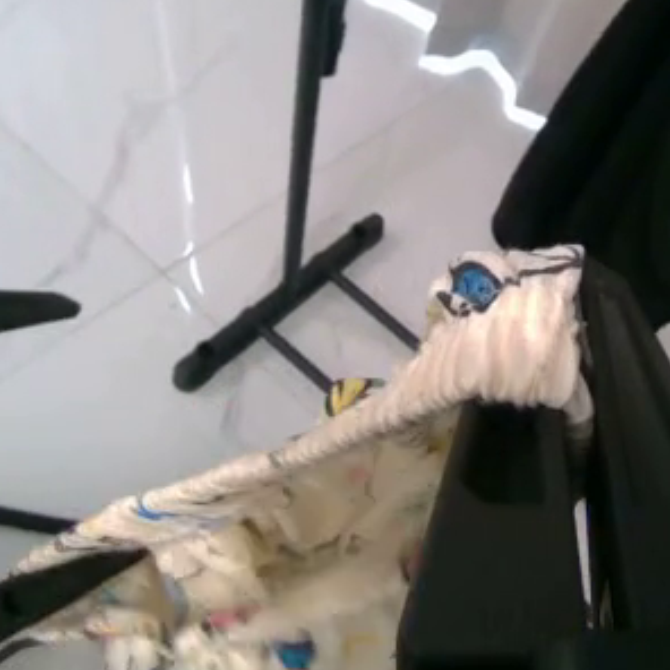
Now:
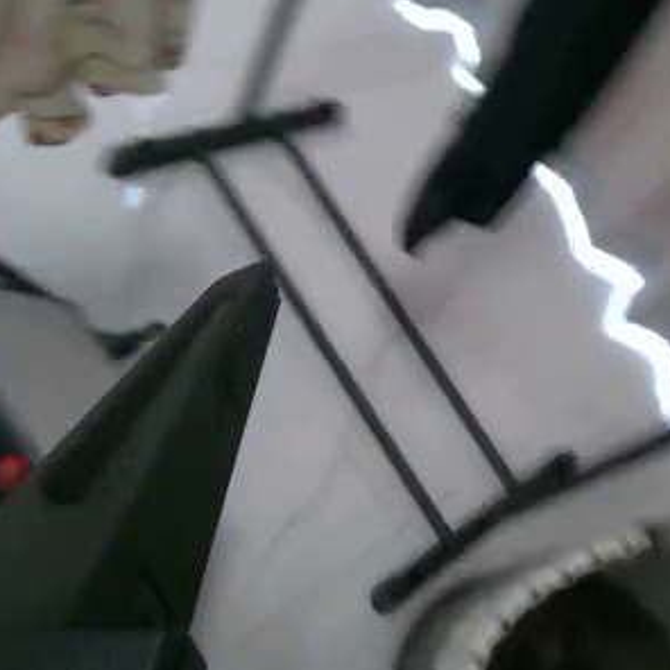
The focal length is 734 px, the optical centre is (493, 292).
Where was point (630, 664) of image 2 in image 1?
out of view
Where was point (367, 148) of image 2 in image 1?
[418, 247]
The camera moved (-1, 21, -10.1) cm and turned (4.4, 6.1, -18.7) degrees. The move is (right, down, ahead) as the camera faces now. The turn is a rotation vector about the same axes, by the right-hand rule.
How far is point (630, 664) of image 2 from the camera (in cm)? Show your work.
Same point in image 1: out of view, so can't triangulate
Estimated depth ≈ 100.0 cm
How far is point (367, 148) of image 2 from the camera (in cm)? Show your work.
Same point in image 1: (418, 247)
Lens distortion: small
Without the rotation = (418, 247) rotated by (-4.4, -6.1, 18.7) degrees = (349, 268)
Disparity in y = 268 - 148 = 120 px
Pixels from centre = 268 - 292 = -24 px
Depth = (focal length · move down - pixels from centre · move ahead) / disparity = (734 · 21 - (-24) · (-10.1)) / 120 = (15414 - 242.4) / 120 = 15171.6 / 120 = 126.4 cm
